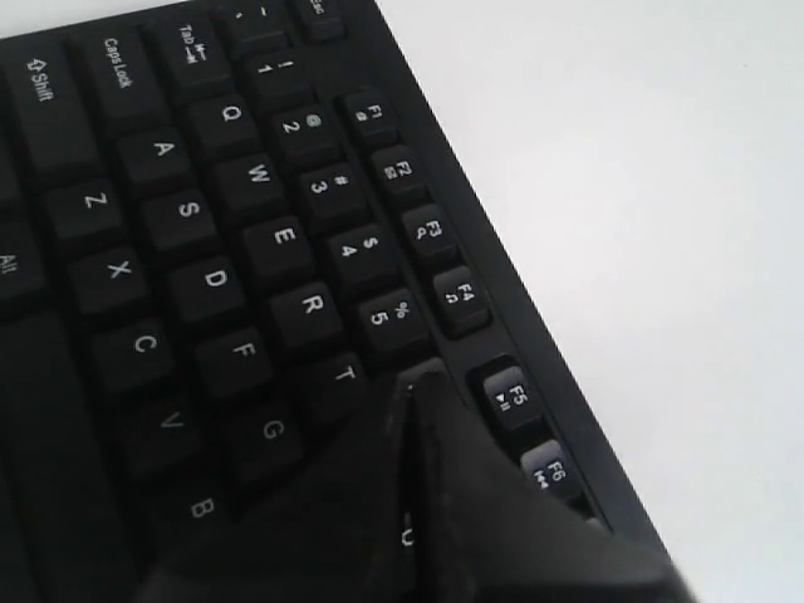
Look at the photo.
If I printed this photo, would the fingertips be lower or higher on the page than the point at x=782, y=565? Higher.
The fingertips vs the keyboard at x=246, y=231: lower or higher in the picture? Lower.
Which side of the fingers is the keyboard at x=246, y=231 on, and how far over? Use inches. 1.5 inches to the left.
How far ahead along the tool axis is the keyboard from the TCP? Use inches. 1.8 inches.
